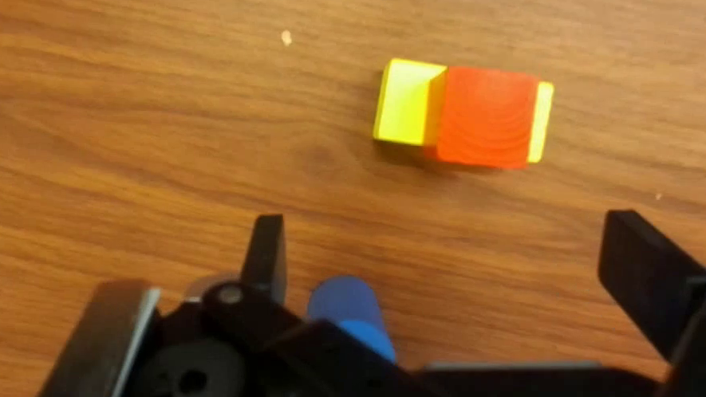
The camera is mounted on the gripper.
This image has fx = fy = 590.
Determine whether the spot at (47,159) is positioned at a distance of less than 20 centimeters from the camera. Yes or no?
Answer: No
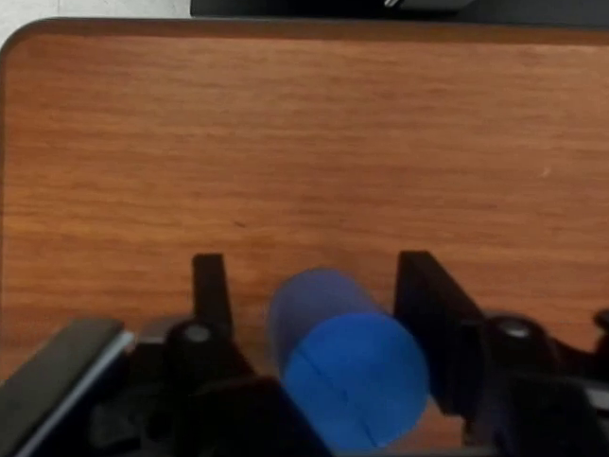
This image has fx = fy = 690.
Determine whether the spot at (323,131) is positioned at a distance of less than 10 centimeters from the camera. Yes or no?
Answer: No
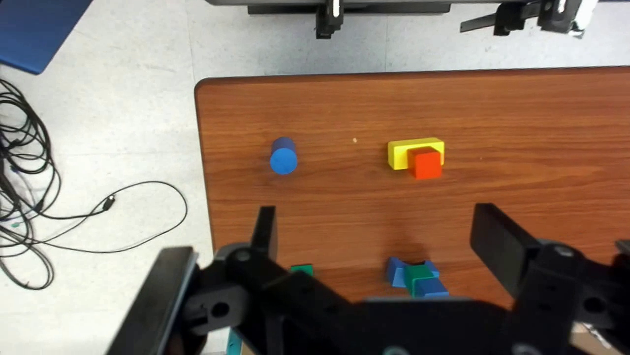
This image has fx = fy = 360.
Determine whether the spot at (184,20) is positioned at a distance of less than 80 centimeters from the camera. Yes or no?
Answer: No
